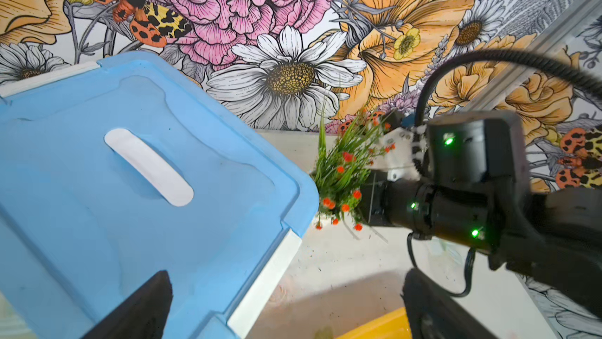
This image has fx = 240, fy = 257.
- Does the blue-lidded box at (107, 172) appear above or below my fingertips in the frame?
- Above.
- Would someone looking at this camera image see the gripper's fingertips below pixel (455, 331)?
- No.
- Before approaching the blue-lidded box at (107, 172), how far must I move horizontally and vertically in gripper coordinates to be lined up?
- Left: 176 mm, down: 33 mm.
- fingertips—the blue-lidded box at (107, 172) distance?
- About 223 mm.
